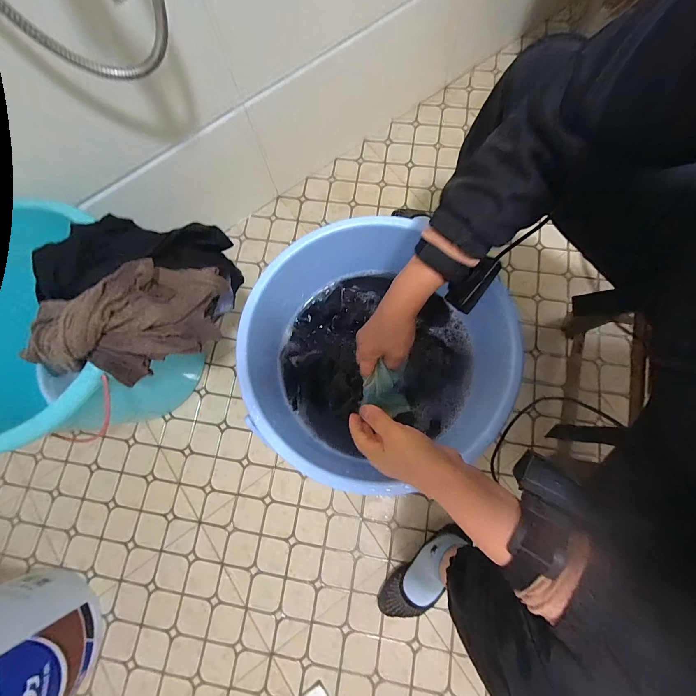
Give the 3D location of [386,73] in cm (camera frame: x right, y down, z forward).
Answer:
(12.6, -88.7, 105.7)

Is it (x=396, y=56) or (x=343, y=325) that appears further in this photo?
(x=396, y=56)

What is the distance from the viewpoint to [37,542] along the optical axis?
0.724 meters

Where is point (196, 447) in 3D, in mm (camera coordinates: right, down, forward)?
(-354, 234, 766)

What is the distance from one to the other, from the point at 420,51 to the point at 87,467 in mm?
1477

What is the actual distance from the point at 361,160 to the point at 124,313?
0.795 meters

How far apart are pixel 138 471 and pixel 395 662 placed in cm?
68.3

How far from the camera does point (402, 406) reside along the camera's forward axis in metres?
0.532

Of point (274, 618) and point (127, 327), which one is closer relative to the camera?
point (127, 327)

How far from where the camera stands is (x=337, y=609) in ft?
2.245

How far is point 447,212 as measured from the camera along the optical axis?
34.0cm

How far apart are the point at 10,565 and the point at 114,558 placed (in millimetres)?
221

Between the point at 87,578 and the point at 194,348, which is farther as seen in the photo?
the point at 87,578

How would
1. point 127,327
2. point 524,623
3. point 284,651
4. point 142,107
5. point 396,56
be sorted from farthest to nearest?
1. point 396,56
2. point 284,651
3. point 142,107
4. point 127,327
5. point 524,623

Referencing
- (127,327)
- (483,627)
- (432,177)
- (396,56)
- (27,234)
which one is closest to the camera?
(483,627)

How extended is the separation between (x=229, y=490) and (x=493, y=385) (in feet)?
2.002

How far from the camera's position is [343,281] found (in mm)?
592

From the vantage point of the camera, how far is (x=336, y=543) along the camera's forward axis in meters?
0.711

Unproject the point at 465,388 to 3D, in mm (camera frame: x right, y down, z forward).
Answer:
(191, 65, 532)

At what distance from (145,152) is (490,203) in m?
0.633

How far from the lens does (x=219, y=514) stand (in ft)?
2.409

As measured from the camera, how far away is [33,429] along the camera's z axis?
43.6 cm

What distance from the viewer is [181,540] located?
721mm
